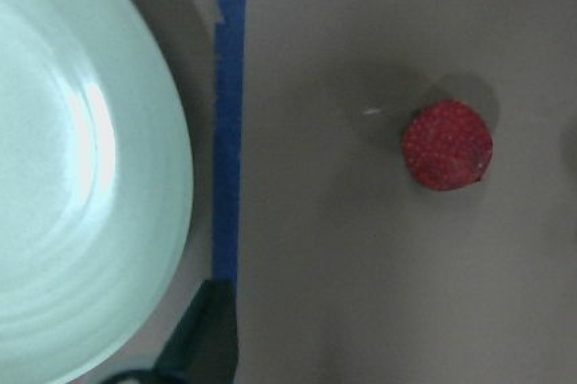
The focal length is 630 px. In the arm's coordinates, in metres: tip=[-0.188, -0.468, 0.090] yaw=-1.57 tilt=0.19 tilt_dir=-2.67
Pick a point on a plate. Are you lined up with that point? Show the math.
Plate: at (66, 163)
Where the gripper would land: (393, 176)
Gap right in the picture ≈ -0.113 m
Gap up in the picture ≈ 0.014 m
Picture right, in the arm's axes = (cos(yaw), sin(yaw)) = (cos(-1.57), sin(-1.57)) = (0.001, -1.000)
Picture up, in the arm's axes = (-sin(yaw), cos(yaw)) = (1.000, 0.001)
Move = gap right × picture right + gap up × picture up = -0.113 × (0.001, -1.000) + 0.014 × (1.000, 0.001) = (0.014, 0.113) m
New position = tip + move = (-0.188, -0.468) + (0.014, 0.113) = (-0.174, -0.355) m
Length of the move = √(0.014² + 0.113²) = 0.114 m
Lined up (within 0.02 m)? 0.114 ≥ 0.02, so no
